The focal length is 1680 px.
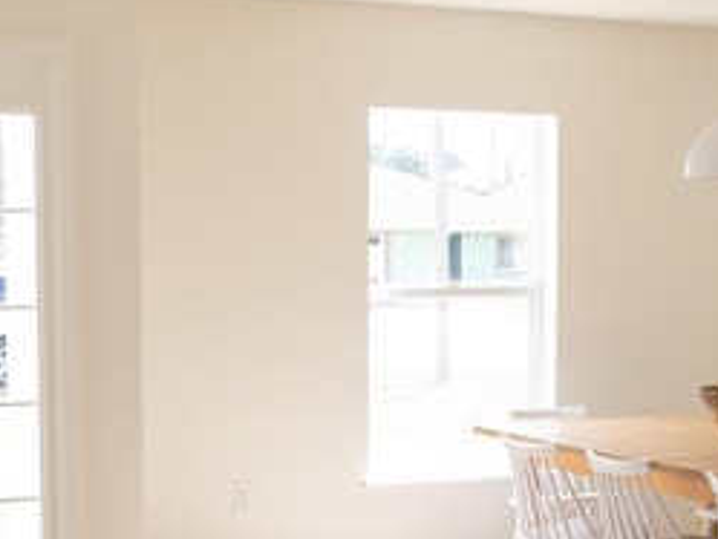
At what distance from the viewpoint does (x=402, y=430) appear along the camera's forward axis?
24.2 ft

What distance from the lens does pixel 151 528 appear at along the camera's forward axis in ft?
21.5

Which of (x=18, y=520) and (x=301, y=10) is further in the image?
(x=301, y=10)

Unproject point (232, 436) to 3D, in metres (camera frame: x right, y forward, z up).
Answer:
(-0.51, 6.71, -0.67)

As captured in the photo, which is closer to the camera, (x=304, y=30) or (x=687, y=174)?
(x=687, y=174)

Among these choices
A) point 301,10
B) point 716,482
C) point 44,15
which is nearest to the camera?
point 716,482

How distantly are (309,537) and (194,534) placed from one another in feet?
1.65

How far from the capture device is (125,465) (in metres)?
5.91

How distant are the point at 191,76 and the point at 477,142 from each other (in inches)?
56.1

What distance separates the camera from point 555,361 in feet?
24.2

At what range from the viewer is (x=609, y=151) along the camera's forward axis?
749 cm

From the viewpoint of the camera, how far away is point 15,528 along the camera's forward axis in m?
5.76

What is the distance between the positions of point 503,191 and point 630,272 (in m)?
0.69

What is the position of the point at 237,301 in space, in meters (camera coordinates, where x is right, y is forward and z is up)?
(-0.48, 6.72, -0.13)

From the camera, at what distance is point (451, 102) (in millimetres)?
7124

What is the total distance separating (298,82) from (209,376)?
4.04 feet

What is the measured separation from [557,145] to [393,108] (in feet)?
2.67

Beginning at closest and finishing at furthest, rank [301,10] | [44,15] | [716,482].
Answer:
[716,482], [44,15], [301,10]

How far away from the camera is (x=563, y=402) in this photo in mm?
7421

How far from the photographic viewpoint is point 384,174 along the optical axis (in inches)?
285

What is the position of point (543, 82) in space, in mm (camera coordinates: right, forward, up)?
(802, 7319, 811)

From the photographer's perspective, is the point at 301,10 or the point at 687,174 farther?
the point at 301,10

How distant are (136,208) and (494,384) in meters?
2.23
